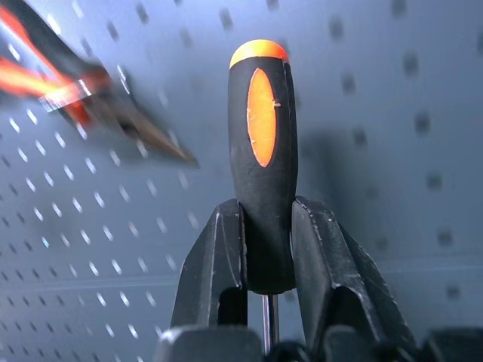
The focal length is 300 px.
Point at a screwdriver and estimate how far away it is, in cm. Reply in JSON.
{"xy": [261, 151], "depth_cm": 9.0}
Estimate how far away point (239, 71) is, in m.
0.092
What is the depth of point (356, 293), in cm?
6.0
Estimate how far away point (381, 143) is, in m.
0.153
